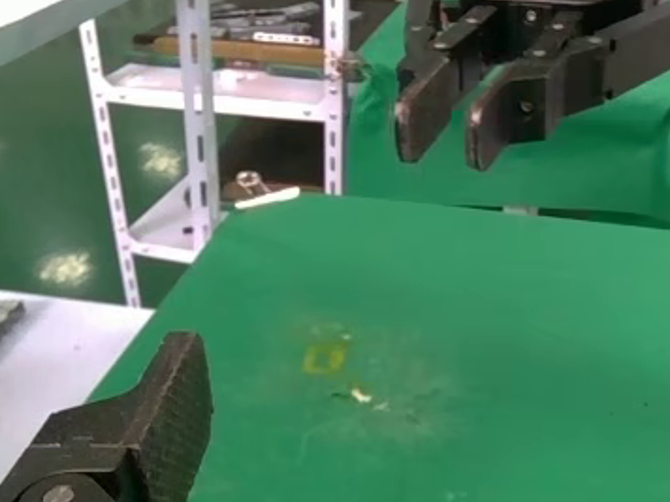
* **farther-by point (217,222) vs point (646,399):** 0.9 ft
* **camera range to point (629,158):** 4.6 ft
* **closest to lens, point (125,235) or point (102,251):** point (125,235)
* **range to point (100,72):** 5.5 ft
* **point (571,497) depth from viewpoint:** 1.8 ft
